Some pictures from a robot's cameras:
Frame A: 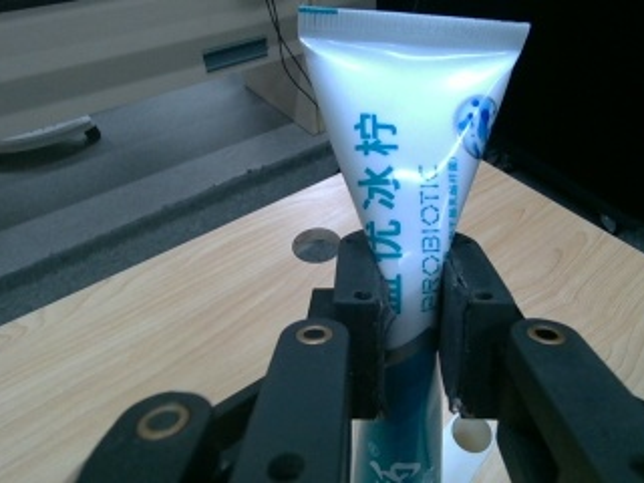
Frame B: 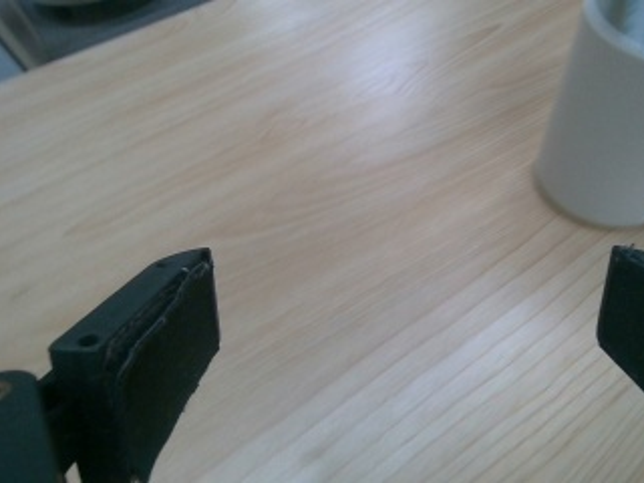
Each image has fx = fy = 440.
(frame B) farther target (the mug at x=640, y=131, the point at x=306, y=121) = The point at x=306, y=121.
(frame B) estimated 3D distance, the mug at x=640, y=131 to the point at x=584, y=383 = 105 mm.
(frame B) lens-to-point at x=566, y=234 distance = 213 mm.
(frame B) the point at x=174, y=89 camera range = 325 mm.
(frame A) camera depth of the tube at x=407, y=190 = 81 mm.
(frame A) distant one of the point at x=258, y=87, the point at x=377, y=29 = The point at x=258, y=87.
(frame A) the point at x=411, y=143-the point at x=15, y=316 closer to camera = The point at x=411, y=143.
